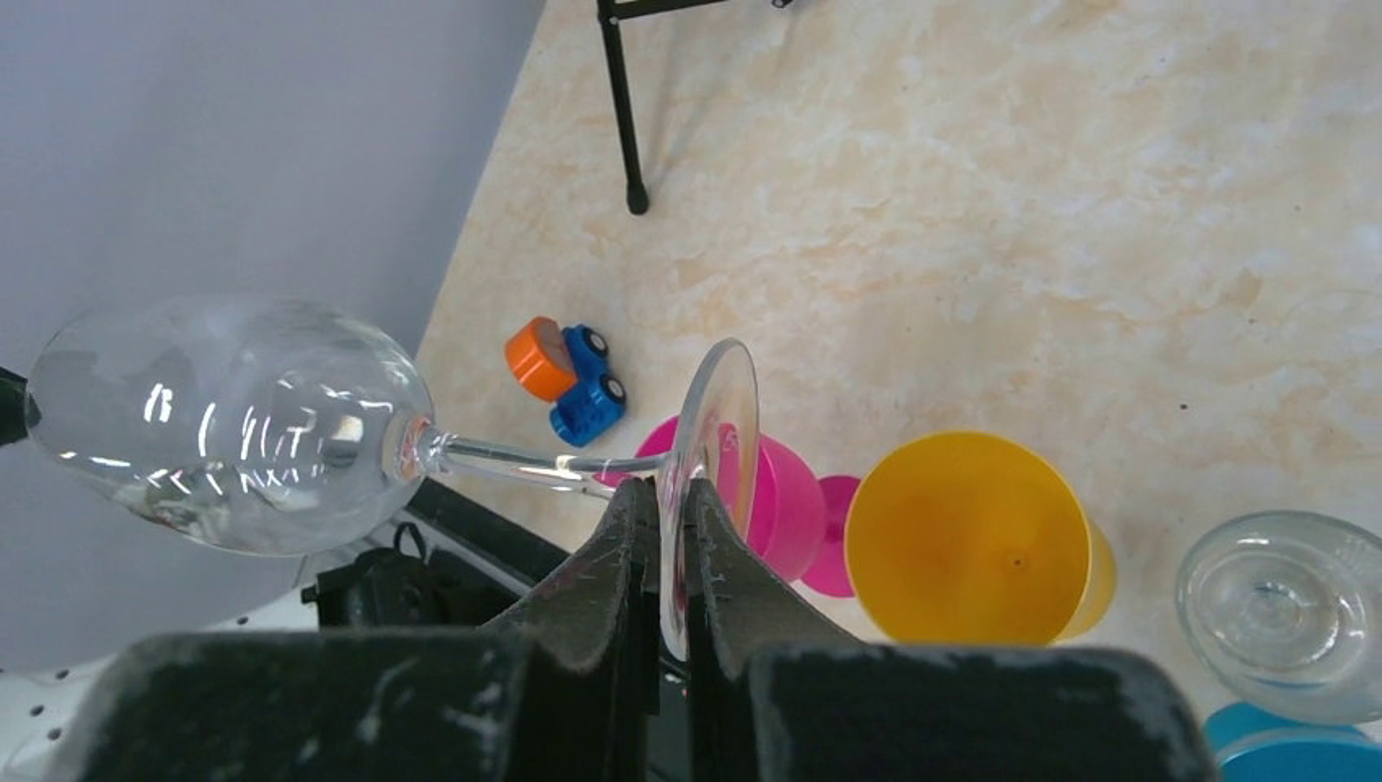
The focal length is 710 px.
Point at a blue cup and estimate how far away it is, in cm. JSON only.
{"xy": [1268, 748], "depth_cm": 18.8}
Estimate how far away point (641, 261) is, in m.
0.594
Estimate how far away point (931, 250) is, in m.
0.451
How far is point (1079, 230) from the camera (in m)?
0.404
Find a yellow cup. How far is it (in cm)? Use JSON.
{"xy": [977, 549], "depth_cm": 27.8}
